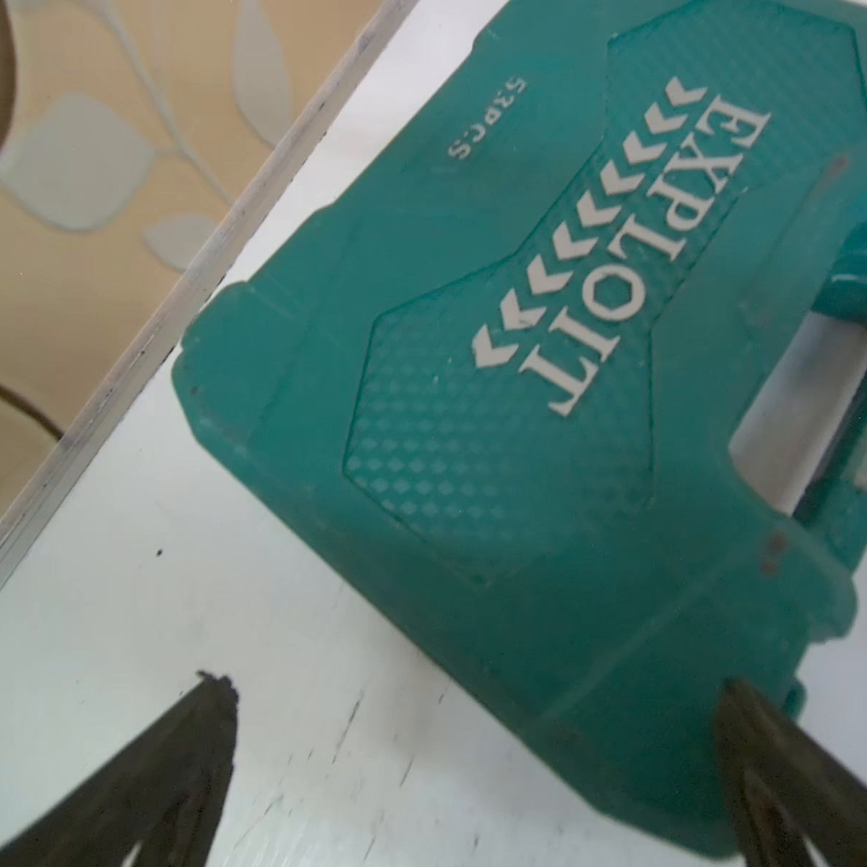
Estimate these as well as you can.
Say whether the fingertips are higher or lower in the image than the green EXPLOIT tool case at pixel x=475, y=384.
lower
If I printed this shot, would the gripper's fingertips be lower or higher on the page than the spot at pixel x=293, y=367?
lower
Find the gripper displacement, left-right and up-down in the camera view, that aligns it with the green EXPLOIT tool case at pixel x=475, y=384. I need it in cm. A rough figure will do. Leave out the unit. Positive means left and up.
[+0, +4]
